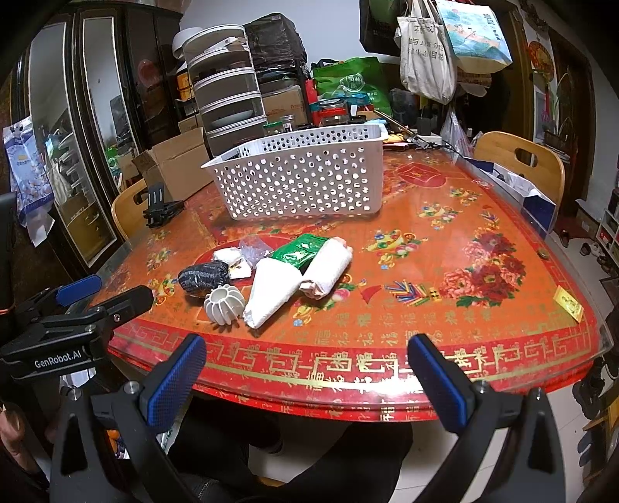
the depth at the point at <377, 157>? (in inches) 11.2 in
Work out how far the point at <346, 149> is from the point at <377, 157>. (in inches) 1.7 in
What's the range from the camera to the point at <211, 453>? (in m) 0.300 m
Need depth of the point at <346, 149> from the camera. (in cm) 27.9 cm
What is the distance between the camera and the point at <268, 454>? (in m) 0.616 m
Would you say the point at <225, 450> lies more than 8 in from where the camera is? yes
